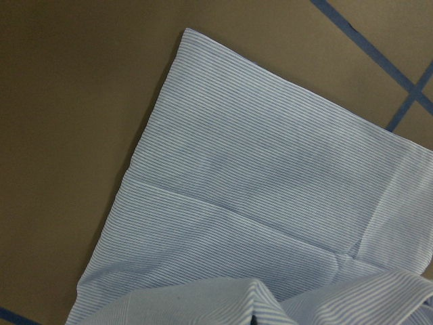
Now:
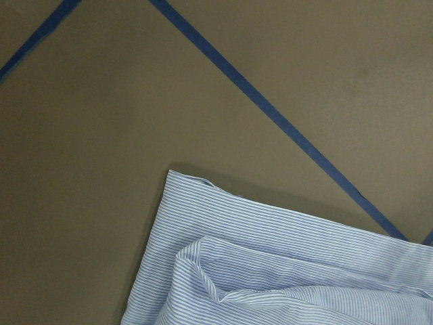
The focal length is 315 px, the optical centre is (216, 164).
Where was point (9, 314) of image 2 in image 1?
[6, 179]
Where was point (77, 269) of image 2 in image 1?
[69, 126]
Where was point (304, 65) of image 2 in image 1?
out of view
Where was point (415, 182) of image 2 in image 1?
[417, 15]
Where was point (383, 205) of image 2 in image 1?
[385, 42]
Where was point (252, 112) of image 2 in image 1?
out of view
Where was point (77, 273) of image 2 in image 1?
[70, 132]
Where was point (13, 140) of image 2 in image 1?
out of view
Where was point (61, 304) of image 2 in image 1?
[59, 165]
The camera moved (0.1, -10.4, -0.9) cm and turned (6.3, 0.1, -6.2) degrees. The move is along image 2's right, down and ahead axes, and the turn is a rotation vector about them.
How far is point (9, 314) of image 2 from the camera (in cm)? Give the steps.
Match in image 1: (6, 179)
Lens distortion: small
Without the rotation = (6, 179) rotated by (-6.3, -0.1, 6.2) degrees = (1, 191)
Parallax in y = 191 - 314 = -123 px
Pixels from centre = 191 - 164 = 27 px
Depth = (focal length * move down - pixels from centre * move ahead) / parallax = (315 * (-10.4) - 27 * (-0.9)) / (-123) = (-3276 - (-24.3)) / (-123) = -3251.7 / (-123) = 26.4 cm
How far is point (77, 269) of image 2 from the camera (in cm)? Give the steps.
Match in image 1: (69, 126)
Lens distortion: small
Without the rotation = (69, 126) rotated by (-6.3, -0.1, 6.2) degrees = (73, 145)
Parallax in y = 145 - 269 = -124 px
Pixels from centre = 145 - 164 = -19 px
Depth = (focal length * move down - pixels from centre * move ahead) / parallax = (315 * (-10.4) - (-19) * (-0.9)) / (-124) = (-3276 - 17.1) / (-124) = -3293.1 / (-124) = 26.6 cm
